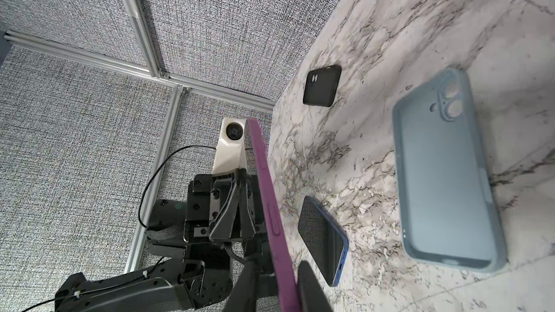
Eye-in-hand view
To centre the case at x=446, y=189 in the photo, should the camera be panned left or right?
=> Right
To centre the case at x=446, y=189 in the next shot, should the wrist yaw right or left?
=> Right
